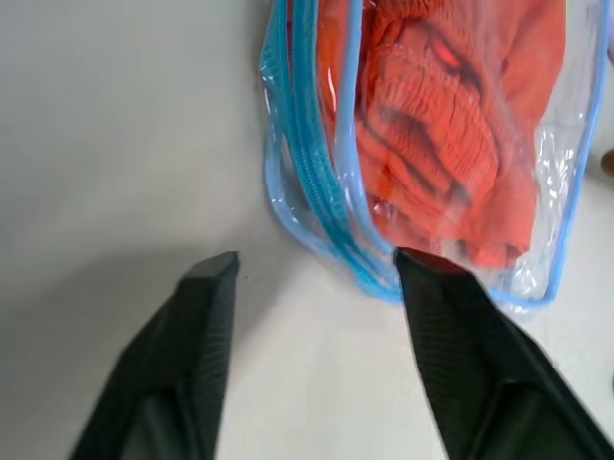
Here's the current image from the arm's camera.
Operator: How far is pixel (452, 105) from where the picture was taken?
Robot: 12.8 centimeters
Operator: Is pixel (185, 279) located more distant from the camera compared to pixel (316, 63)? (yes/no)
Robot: no
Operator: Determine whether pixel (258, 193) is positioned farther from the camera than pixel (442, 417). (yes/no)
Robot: yes
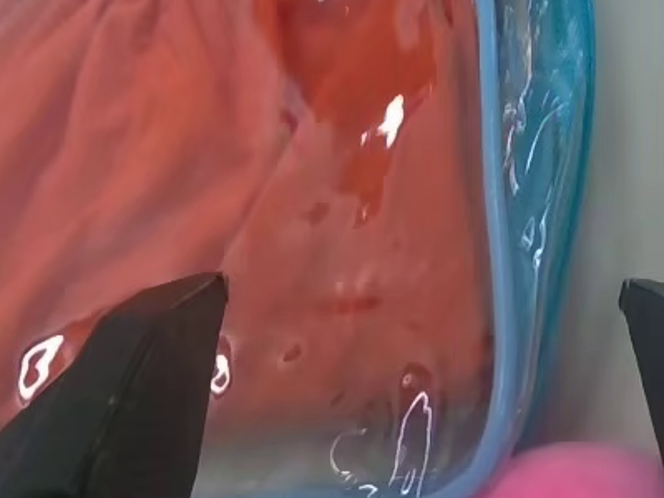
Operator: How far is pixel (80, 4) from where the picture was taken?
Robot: 17.9 centimeters
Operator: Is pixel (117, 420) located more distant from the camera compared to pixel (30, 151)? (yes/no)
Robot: no
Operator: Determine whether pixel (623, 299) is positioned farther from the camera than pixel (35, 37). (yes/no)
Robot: no
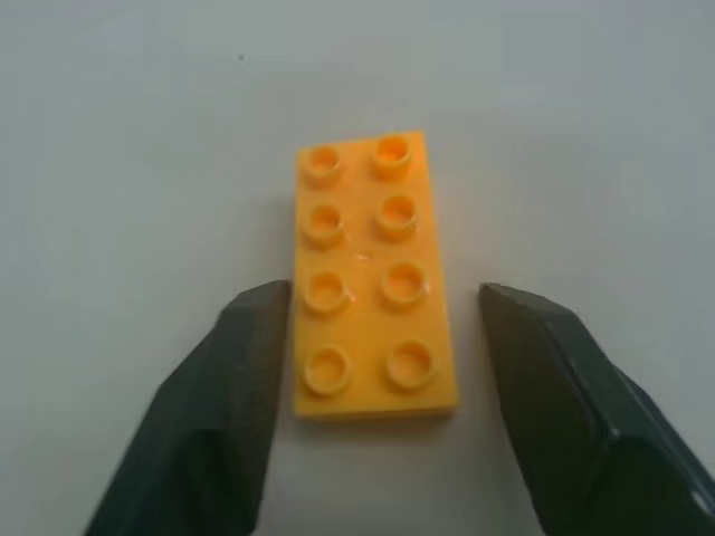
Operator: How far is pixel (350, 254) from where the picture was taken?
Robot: 9.1 centimeters
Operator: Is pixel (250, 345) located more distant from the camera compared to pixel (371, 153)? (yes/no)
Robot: no
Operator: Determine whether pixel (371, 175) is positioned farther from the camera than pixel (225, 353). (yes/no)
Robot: yes
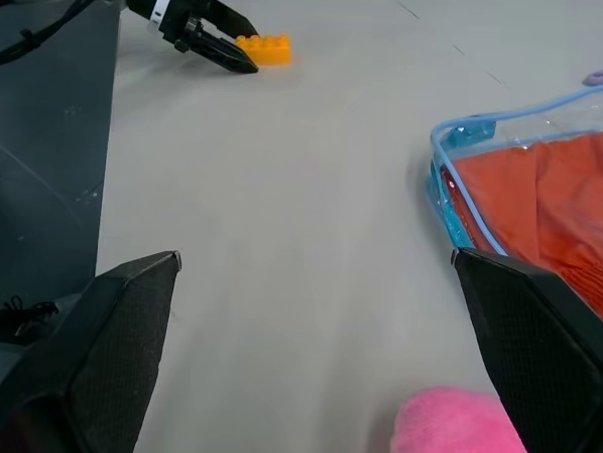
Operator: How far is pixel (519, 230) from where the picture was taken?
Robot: 23.3 centimeters
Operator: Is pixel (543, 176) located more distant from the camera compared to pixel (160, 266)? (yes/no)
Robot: yes
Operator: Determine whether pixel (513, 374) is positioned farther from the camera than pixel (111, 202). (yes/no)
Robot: no
